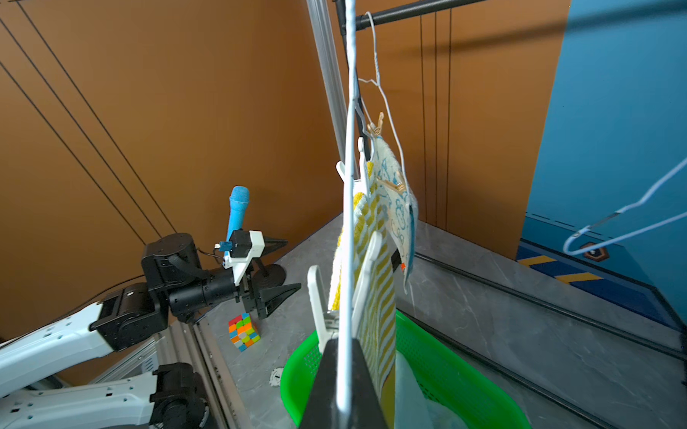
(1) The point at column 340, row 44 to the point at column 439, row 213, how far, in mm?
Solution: 589 mm
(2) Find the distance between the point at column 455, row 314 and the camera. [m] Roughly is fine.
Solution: 0.63 m
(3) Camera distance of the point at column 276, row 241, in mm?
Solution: 524 mm
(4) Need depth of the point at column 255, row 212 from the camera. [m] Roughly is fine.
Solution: 0.85 m
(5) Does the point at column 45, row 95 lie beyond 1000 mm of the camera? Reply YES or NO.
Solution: NO
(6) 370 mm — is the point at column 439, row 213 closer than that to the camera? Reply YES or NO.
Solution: NO
